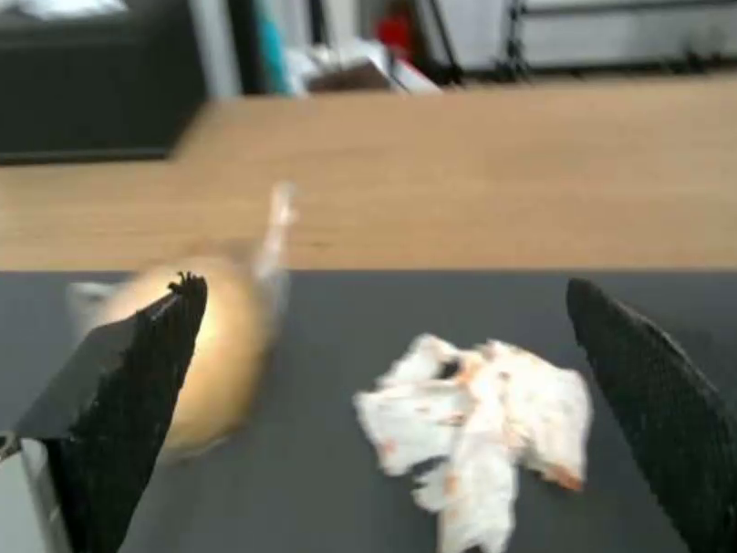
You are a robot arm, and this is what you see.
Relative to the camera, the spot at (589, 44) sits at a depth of 104.0 inches.
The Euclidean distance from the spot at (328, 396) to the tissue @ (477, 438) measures 3.1 inches.
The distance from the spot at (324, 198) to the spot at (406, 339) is 5.3 inches.
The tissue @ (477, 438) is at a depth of 7.6 inches.
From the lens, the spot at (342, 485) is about 8.0 inches away.
